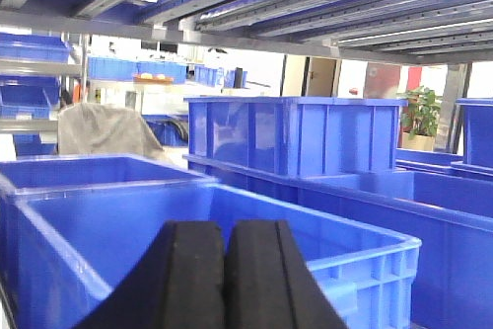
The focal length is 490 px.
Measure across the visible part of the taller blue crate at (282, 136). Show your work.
Actual size ~ 47.4 cm
Endpoints: (190, 136), (396, 136)
Apparent size = 396 - 190 = 206 px
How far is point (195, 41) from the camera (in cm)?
123.5
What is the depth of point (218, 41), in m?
1.27
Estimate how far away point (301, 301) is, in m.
0.09
